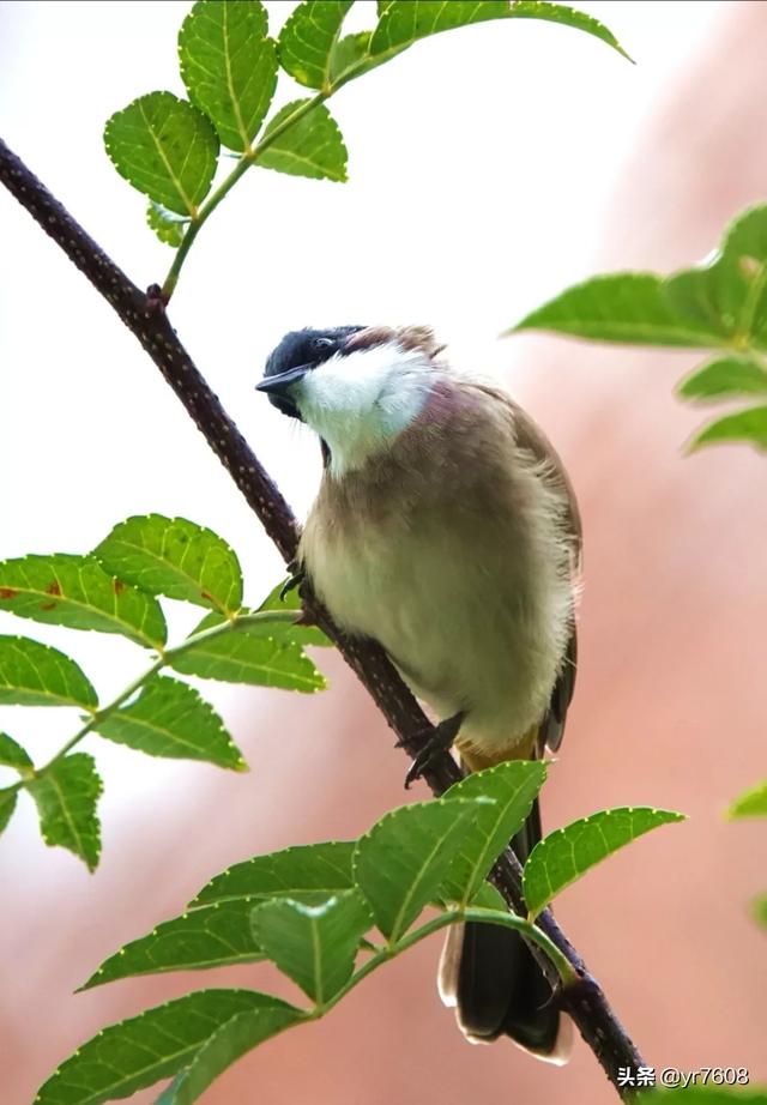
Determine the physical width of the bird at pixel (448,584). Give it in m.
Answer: About 0.072 m.
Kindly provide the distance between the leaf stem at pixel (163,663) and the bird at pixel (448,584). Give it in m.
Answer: About 0.123 m.
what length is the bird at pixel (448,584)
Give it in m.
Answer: About 0.210 m.
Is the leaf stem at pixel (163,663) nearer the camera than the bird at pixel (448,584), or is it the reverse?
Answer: The leaf stem.
